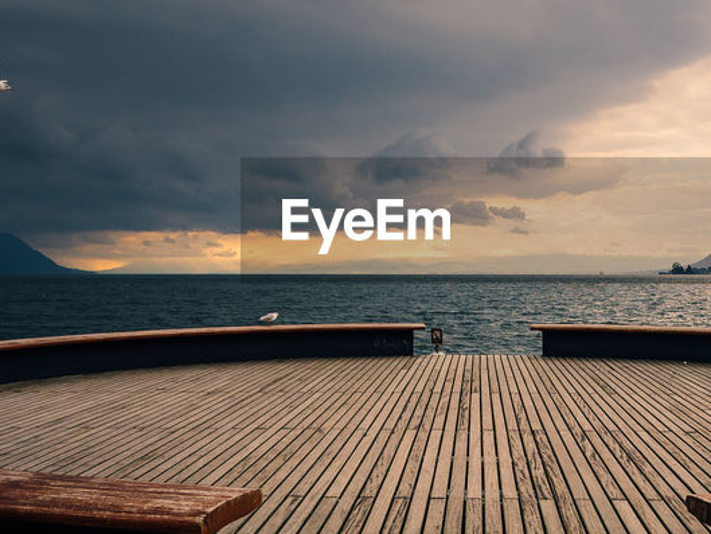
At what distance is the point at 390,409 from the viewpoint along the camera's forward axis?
7.08 meters

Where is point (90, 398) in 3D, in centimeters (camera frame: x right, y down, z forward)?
(-266, 140, 824)

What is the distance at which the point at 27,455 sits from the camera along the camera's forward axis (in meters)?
5.86

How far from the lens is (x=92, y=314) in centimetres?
5629

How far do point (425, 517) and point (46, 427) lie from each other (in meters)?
4.11

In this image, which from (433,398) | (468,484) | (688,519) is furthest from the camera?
(433,398)

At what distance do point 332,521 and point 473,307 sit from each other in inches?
2065

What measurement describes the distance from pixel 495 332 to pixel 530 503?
1043 inches

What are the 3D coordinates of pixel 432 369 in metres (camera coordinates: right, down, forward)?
(1.16, 1.42, 9.50)

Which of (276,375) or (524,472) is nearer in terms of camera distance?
(524,472)

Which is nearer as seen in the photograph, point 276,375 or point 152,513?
point 152,513

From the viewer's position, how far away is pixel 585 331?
10.1 meters

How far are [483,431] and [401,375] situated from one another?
3138 millimetres

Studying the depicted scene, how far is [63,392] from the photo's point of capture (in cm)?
869

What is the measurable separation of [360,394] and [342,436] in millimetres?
1888

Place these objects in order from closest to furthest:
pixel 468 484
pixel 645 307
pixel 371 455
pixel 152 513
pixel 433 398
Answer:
pixel 152 513 < pixel 468 484 < pixel 371 455 < pixel 433 398 < pixel 645 307

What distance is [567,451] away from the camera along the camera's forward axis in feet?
17.2

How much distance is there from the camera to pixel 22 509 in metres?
3.02

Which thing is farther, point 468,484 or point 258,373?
point 258,373

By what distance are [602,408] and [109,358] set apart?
6.57 m

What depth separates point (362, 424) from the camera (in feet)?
21.3

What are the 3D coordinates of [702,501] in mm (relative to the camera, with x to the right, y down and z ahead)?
(1347, 913, 2479)

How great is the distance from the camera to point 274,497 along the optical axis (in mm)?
4594
